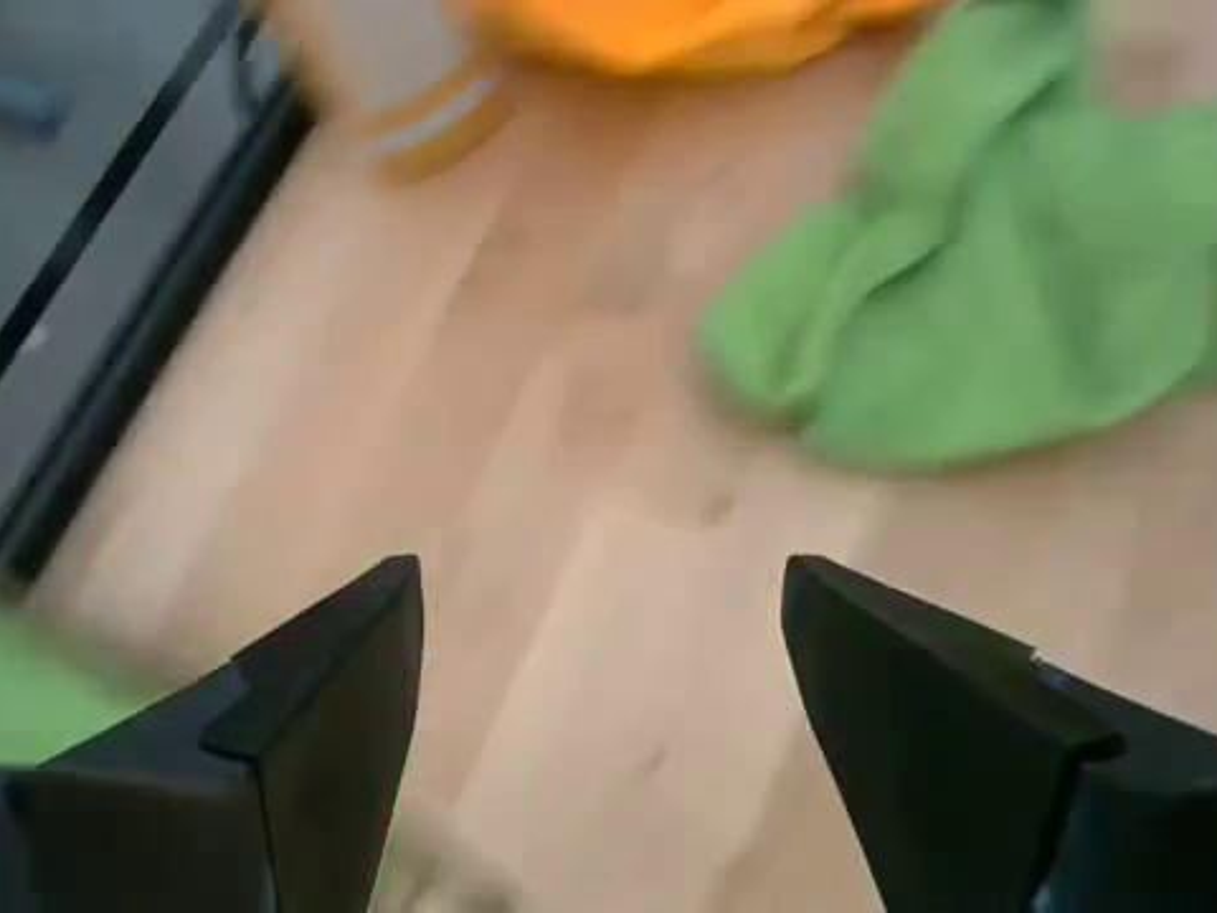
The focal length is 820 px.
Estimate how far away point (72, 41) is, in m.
1.94
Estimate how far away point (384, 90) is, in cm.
32.9
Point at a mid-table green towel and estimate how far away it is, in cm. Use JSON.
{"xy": [1005, 282], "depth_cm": 26.8}
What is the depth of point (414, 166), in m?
0.37
